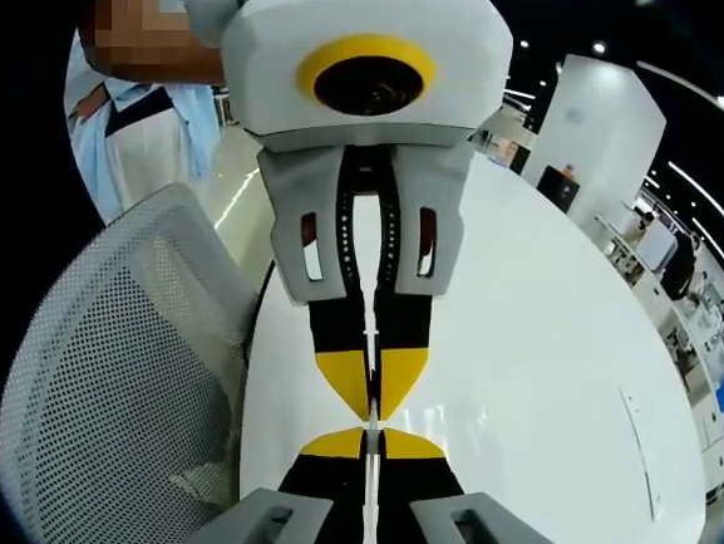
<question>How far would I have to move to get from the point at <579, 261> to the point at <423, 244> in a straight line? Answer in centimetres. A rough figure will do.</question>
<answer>Estimated: 78 centimetres.</answer>
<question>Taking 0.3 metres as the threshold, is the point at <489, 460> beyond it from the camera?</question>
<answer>no</answer>
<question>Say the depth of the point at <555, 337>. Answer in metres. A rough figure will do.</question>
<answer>Roughly 0.33 metres from the viewpoint.</answer>
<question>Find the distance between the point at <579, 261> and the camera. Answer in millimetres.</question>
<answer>The point at <579, 261> sits about 585 millimetres away.</answer>
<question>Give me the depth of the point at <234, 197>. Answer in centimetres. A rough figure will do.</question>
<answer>About 213 centimetres.</answer>
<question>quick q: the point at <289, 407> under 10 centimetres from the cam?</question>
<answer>no</answer>
